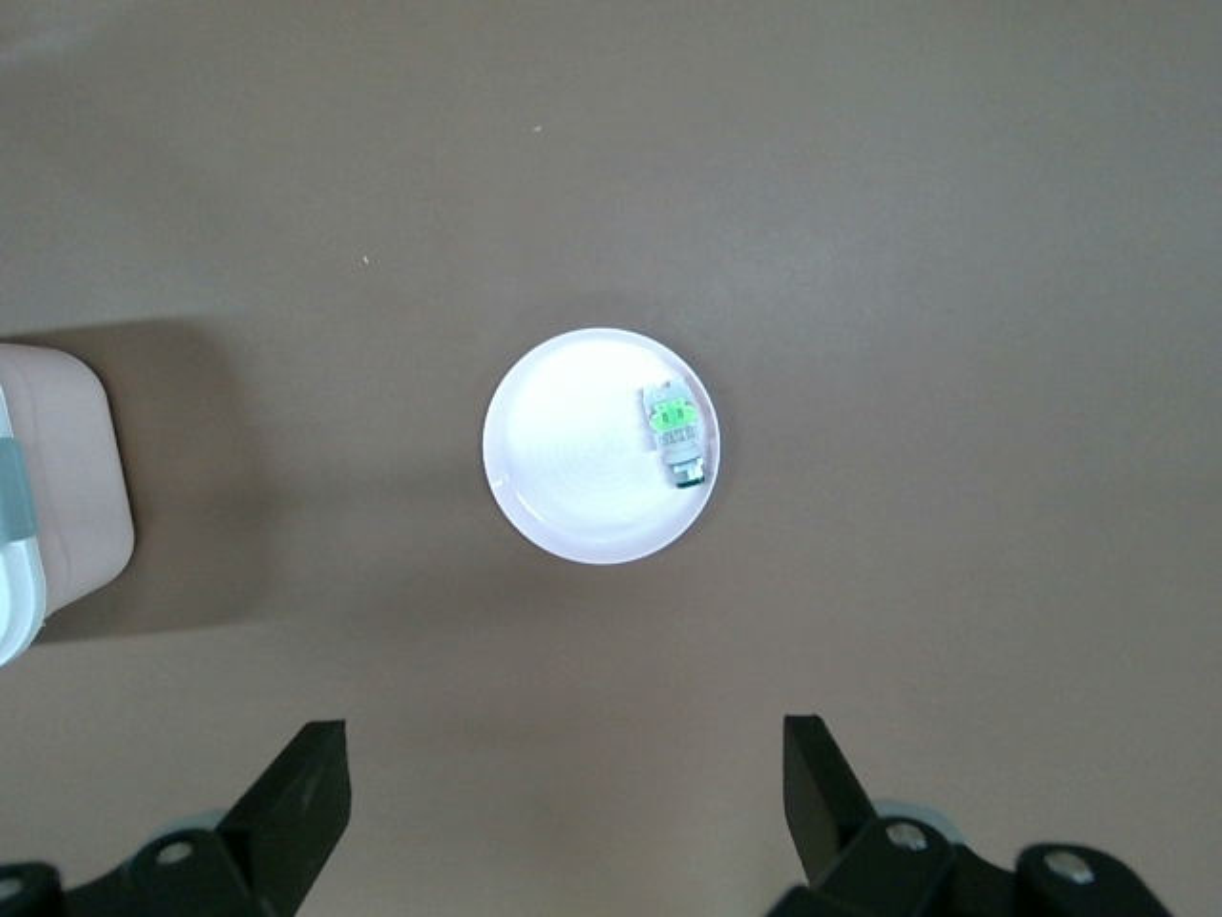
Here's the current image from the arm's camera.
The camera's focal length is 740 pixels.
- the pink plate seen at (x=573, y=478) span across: 186 millimeters
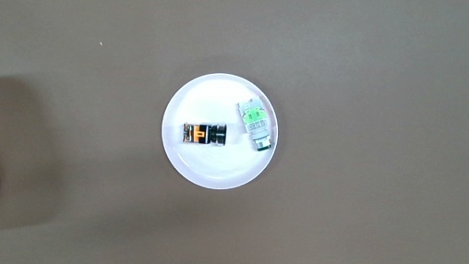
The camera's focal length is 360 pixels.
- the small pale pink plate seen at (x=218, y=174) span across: 184 millimeters
